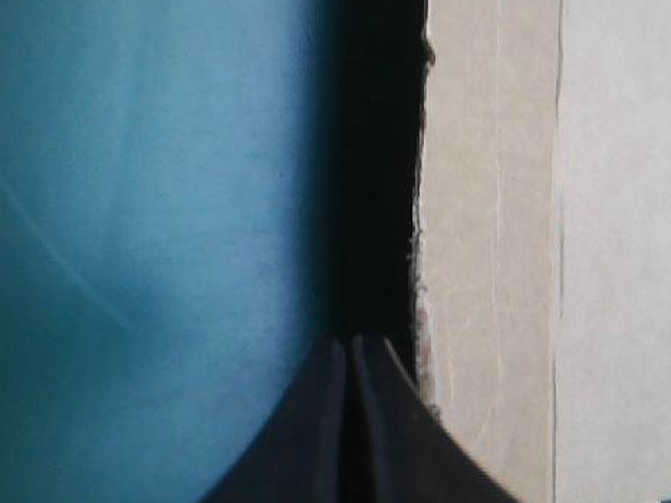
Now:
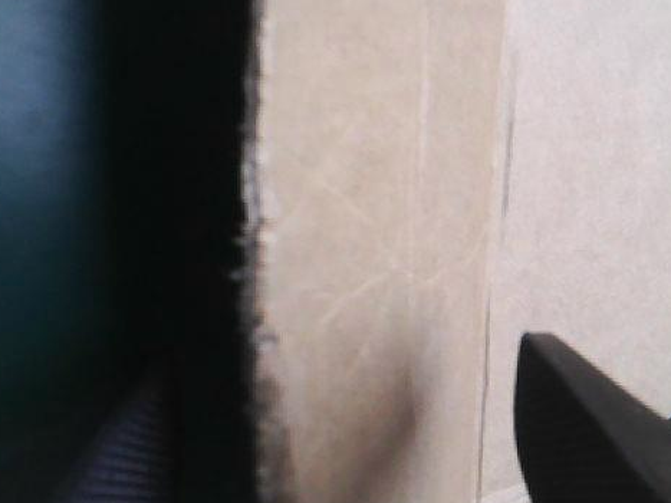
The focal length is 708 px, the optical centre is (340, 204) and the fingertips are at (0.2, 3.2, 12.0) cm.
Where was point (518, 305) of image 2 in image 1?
[576, 365]
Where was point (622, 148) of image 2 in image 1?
[648, 267]
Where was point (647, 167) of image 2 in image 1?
[670, 282]
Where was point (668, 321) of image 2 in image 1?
out of view
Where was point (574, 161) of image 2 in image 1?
[610, 271]
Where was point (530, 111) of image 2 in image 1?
[574, 232]
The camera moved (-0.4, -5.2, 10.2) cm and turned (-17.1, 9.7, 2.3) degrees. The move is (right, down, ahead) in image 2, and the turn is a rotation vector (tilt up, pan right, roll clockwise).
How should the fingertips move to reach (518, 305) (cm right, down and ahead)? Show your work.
Same point in image 1: (576, 365)
Lens distortion: small
Corrected for the turn = (576, 365) rotated by (17.1, -9.7, -2.3) degrees = (446, 142)
Disparity in y = 142 − 305 = -163 px
Pixels from centre = 142 − 204 = -62 px
Depth = (focal length × move down − pixels from centre × move ahead) ÷ disparity = (708 × (-5.2) − (-62) × 10.2) ÷ (-163) = (-3681.6 − (-632.4)) ÷ (-163) = -3049.2 ÷ (-163) = 18.7 cm
Right of the camera = (x − centre x) × depth ÷ focal length = (518 − 340) × 18.7 ÷ 708 = 4.7 cm
Down from the camera = (y − centre y) × depth ÷ focal length = (305 − 204) × 18.7 ÷ 708 = 2.7 cm
Offset = (right, down, depth) − fingertips = (4.7, 2.7, 18.7) − (0.2, 3.2, 12.0) = (4.5, -0.5, 6.7) cm
Between the fingers? no
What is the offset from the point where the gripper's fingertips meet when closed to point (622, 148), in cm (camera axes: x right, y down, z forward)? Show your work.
Same point in image 1: (648, 267)
Lens distortion: small
Corrected for the turn = (648, 267) rotated by (17.1, -9.7, -2.3) degrees = (516, 46)
Disparity in x = 516 − 622 = -106 px
Pixels from centre = 516 − 340 = 176 px
Depth = (focal length × move right − pixels from centre × move ahead) ÷ disparity = (708 × (-0.4) − 176 × 10.2) ÷ (-106) = (-283.2 − 1795.2) ÷ (-106) = -2078.4 ÷ (-106) = 19.6 cm
Right of the camera = (x − centre x) × depth ÷ focal length = (622 − 340) × 19.6 ÷ 708 = 7.8 cm
Down from the camera = (y − centre y) × depth ÷ focal length = (148 − 204) × 19.6 ÷ 708 = -1.6 cm
Offset = (right, down, depth) − fingertips = (7.8, -1.6, 19.6) − (0.2, 3.2, 12.0) = (7.6, -4.8, 7.6) cm
Between the fingers? no
